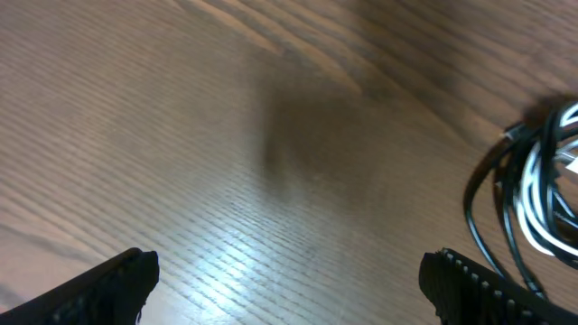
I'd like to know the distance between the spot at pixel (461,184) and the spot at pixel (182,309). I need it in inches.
8.1 in

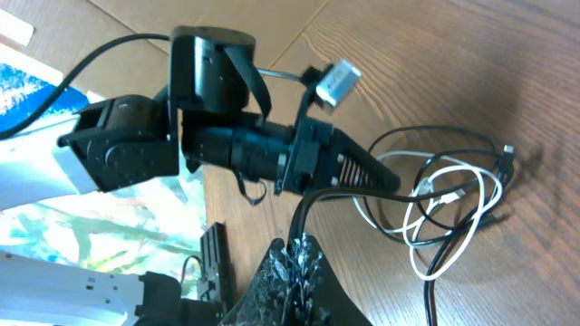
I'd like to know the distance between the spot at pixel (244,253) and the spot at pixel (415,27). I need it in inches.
19.5 in

